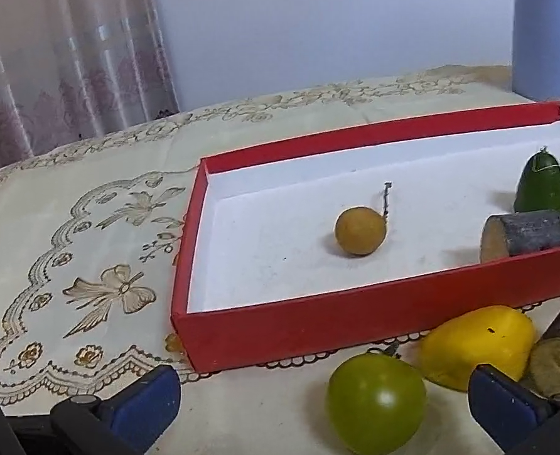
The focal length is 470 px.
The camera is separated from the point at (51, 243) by 356 millimeters.
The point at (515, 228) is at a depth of 192 millimeters.
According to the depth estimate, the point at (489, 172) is 318 millimeters from the camera.
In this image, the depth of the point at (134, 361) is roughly 214 millimeters.
